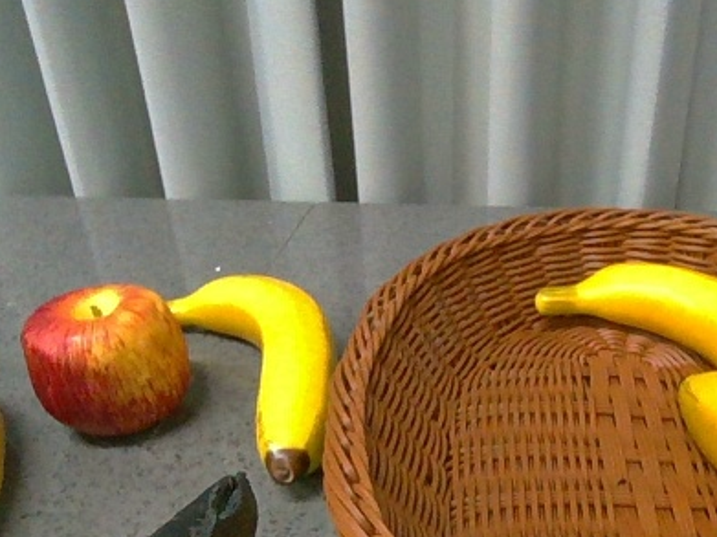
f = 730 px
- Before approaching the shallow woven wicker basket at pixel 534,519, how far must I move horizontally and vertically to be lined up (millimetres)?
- You point straight at the shallow woven wicker basket at pixel 534,519 after moving 18 mm to the right and 148 mm down.
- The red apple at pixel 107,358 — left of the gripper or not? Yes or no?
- yes
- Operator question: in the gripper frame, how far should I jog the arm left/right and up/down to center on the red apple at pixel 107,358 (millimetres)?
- Aligning the claw with the red apple at pixel 107,358 in the gripper's own frame takes 172 mm to the left and 107 mm down.
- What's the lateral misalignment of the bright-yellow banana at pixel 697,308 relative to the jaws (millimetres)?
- Lining my fingers up with the bright-yellow banana at pixel 697,308 takes a sideways move of 112 mm to the right.
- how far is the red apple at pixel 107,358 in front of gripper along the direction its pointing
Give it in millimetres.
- The remaining forward travel before the fingers are even with the red apple at pixel 107,358 is 200 mm.
